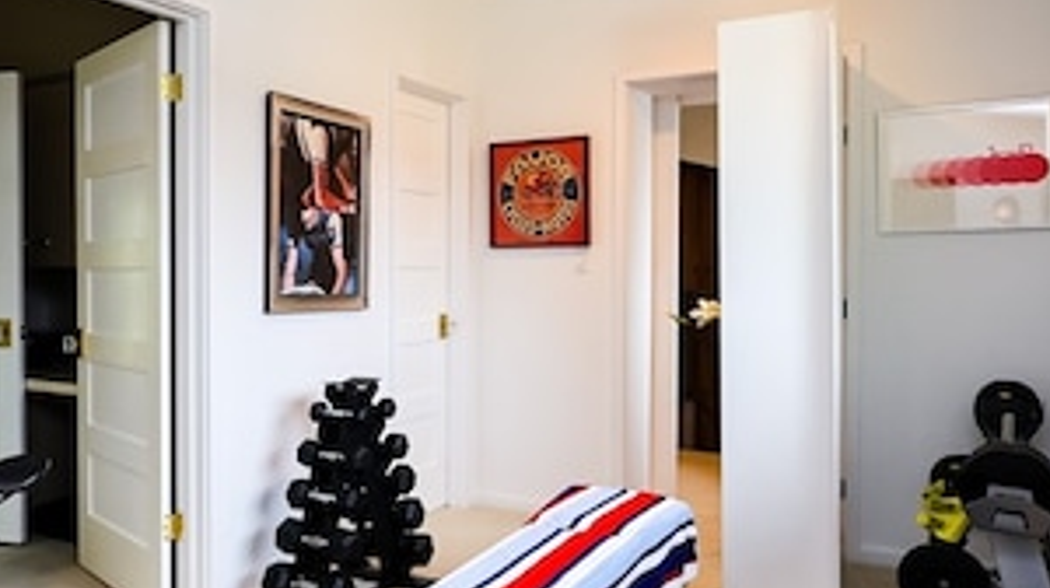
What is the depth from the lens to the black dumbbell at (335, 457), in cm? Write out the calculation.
Edges: (296, 457), (386, 462)
Real span across the line of sight: about 30.4 cm
Span in the image = sqrt((386 - 296)^2 + (462 - 457)^2) = 90 px
Focal length: about 980 px
Depth = focal length * real span / span in the image = 980 * 30.4 / 90 = 331.0 cm
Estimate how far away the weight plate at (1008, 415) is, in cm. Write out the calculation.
Edges: (971, 410), (1045, 410)
Real span across the line of sight: about 27.3 cm
Span in the image = 1045 - 971 = 74 px
Depth = focal length * real span / span in the image = 980 * 27.3 / 74 = 361.5 cm
